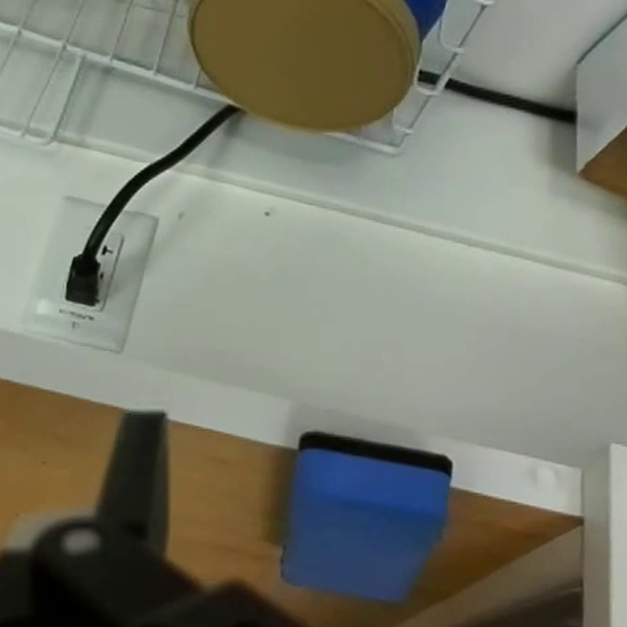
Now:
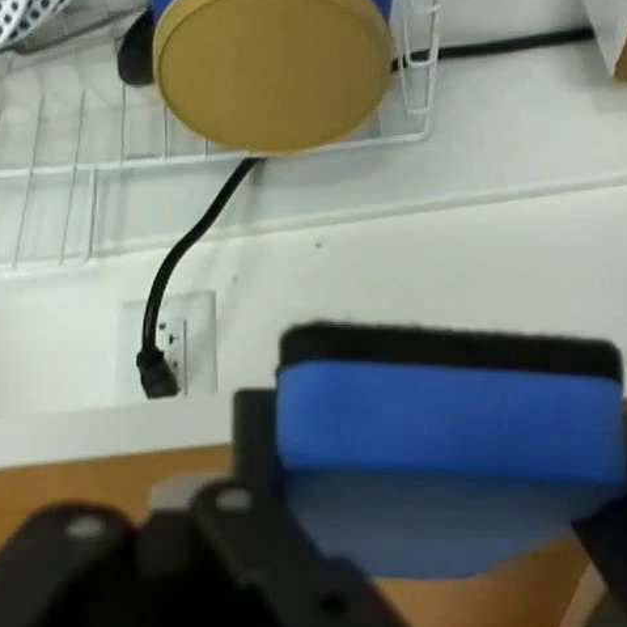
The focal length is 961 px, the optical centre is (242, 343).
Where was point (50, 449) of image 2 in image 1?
[44, 376]
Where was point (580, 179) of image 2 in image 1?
[513, 246]
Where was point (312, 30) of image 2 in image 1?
[355, 33]
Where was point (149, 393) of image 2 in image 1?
[69, 295]
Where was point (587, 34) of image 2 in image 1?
[567, 118]
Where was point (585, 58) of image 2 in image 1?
[557, 138]
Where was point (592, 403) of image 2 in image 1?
moved
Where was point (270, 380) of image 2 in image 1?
[184, 324]
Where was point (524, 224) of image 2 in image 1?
[453, 267]
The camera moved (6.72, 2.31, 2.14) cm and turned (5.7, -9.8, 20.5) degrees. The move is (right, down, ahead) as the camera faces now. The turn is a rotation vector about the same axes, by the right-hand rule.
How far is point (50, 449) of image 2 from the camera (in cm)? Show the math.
In image 1: (44, 376)
Lens distortion: small
With the camera's turn undone = (44, 376) rotated by (-5.7, 9.8, -20.5) degrees = (247, 507)
Parallax in x = 247 - 50 = 197 px
Pixels from centre = 247 - 242 = 5 px
Depth = (focal length * move right - pixels from centre * move ahead) / parallax = (961 * 6.72 - 5 * 2.14) / 197 = (6457.92 - 10.7) / 197 = 6447.22 / 197 = 32.7 cm
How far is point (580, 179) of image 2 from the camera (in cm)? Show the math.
In image 1: (513, 246)
Lens distortion: small
With the camera's turn undone = (513, 246) rotated by (-5.7, 9.8, -20.5) degrees = (656, 214)
Parallax in x = 656 - 580 = 76 px
Pixels from centre = 656 - 242 = 414 px
Depth = (focal length * move right - pixels from centre * move ahead) / parallax = (961 * 6.72 - 414 * 2.14) / 76 = (6457.92 - 885.96) / 76 = 5571.96 / 76 = 73.3 cm
